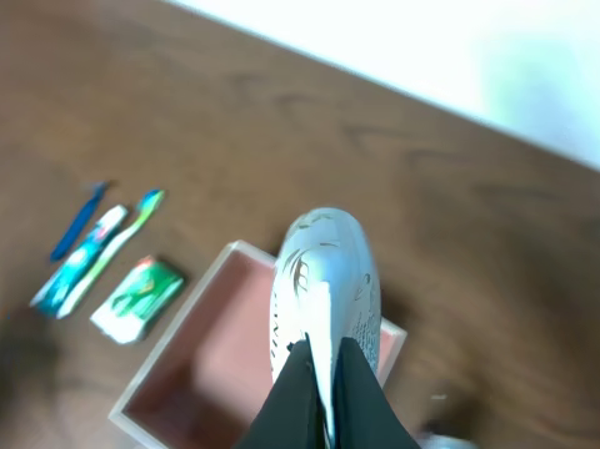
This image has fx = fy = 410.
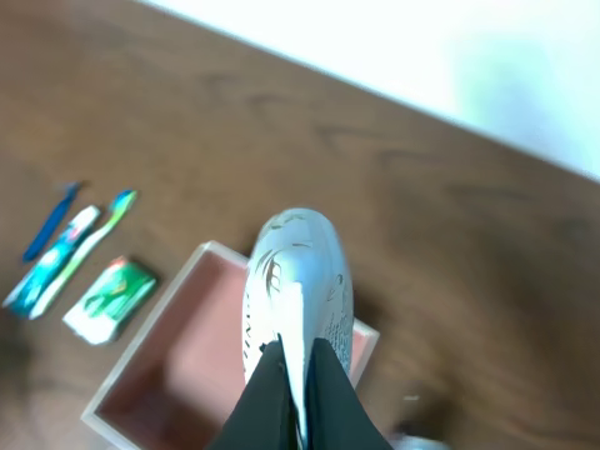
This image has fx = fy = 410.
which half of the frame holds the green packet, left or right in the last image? Left.
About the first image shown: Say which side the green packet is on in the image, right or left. Left.
